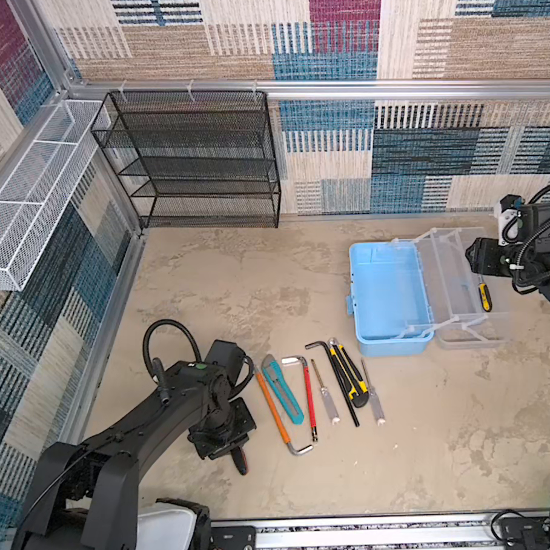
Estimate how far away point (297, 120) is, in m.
1.053
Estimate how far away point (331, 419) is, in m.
0.883
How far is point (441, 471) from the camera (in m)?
0.831
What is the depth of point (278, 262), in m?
1.157
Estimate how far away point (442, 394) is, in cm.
92.6
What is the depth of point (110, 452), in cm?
45.9
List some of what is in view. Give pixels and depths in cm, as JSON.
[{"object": "yellow handled ratchet wrench", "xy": [485, 294], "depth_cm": 92.2}, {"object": "yellow black utility knife", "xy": [357, 390], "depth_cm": 90.7}, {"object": "black wire mesh shelf", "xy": [185, 159], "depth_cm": 112.4}, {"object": "small clear handled screwdriver", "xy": [327, 402], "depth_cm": 90.6}, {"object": "teal utility knife", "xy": [277, 380], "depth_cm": 93.2}, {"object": "white wire mesh basket", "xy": [63, 149], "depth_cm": 89.8}]
